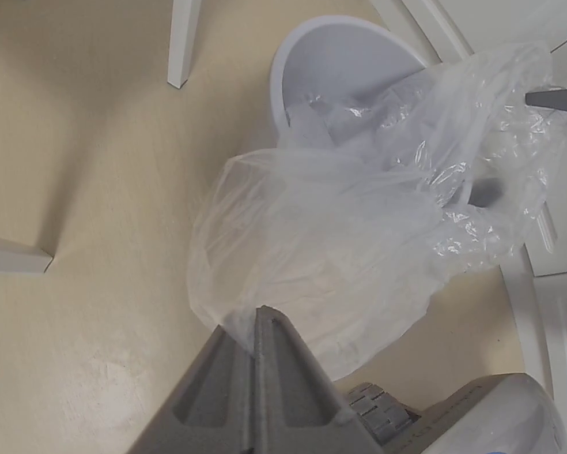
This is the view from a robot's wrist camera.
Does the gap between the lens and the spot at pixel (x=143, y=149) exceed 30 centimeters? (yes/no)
yes

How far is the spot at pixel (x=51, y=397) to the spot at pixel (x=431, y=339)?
Best guess: 60.6 centimeters.

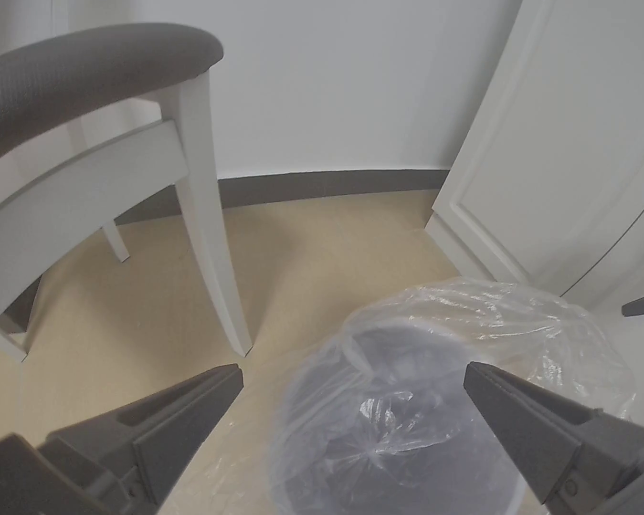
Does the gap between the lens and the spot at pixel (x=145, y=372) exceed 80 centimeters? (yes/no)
no

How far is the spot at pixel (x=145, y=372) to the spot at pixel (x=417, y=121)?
Best guess: 90.9 centimeters.

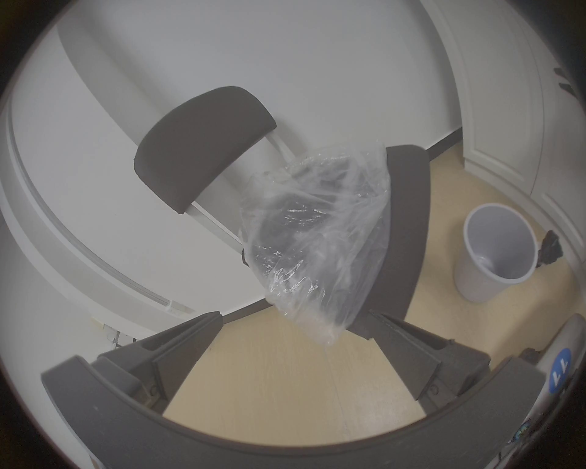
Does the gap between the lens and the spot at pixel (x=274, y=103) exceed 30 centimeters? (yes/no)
yes

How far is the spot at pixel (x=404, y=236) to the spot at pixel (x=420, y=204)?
Best guess: 6.6 centimeters.

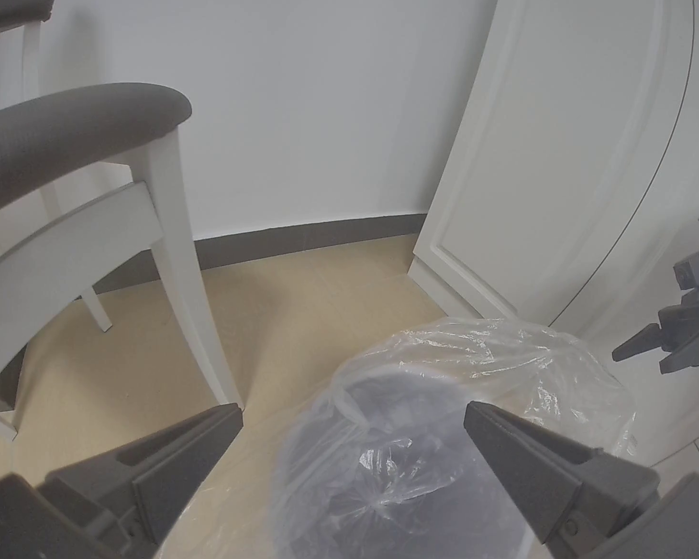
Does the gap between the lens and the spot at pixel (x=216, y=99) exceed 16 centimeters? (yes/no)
yes

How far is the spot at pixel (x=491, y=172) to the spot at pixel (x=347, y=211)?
Best guess: 43.9 centimeters.

